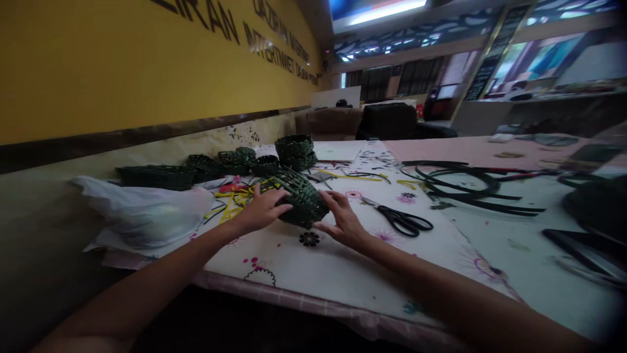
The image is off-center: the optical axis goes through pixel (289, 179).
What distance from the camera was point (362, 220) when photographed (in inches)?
16.57

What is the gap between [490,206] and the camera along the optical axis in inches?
16.69

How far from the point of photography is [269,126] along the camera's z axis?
1492mm

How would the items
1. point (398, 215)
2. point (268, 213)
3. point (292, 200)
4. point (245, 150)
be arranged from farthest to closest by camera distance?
1. point (245, 150)
2. point (398, 215)
3. point (292, 200)
4. point (268, 213)

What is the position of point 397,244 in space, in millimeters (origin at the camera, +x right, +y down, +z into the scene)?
(240, 192, 340)

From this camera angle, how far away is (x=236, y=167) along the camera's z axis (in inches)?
29.44

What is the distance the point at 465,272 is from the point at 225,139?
45.76 inches

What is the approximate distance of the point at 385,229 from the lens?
38.1cm

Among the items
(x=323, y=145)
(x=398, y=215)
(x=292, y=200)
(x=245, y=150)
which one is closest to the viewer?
(x=292, y=200)

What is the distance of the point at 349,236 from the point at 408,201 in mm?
325

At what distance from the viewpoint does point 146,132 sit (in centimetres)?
180.6

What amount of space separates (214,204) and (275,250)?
34.5 cm

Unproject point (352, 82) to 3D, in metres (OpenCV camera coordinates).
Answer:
(1.757, -3.596, 4.255)

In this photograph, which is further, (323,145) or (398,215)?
(323,145)

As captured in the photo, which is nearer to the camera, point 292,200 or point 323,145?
point 292,200

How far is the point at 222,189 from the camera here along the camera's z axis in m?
0.682

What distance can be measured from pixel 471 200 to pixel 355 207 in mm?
332

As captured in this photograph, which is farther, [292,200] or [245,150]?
[245,150]

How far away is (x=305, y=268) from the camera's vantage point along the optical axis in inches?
12.15

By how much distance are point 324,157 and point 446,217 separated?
2.024 feet

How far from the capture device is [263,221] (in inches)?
10.41

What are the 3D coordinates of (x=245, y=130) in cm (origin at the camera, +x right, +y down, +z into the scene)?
(-33.4, -48.5, 113.8)

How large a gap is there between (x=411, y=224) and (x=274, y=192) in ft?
1.173
